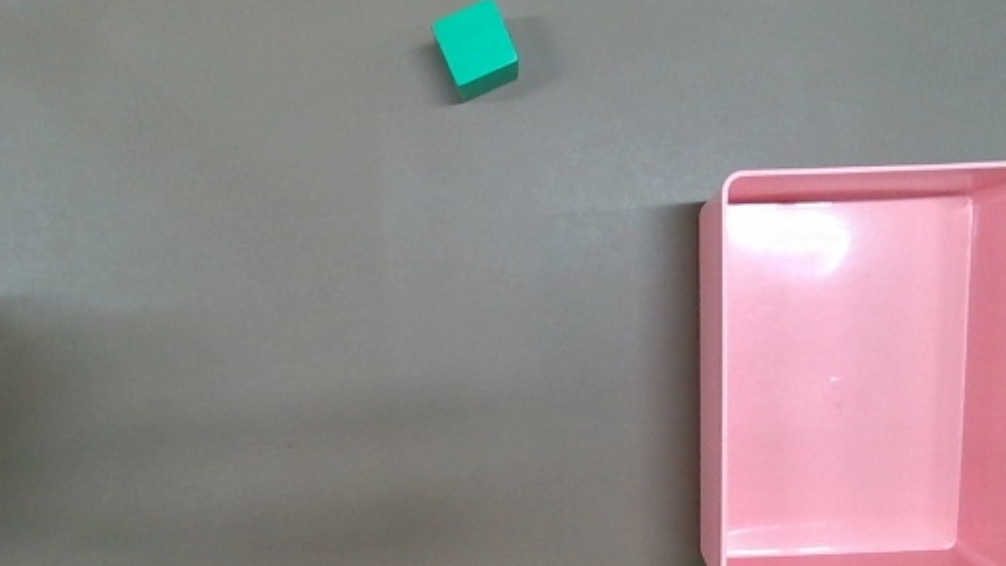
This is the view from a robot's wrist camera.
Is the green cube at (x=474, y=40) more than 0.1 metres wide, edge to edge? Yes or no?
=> No.
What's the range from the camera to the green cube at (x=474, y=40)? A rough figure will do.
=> 0.55 metres.
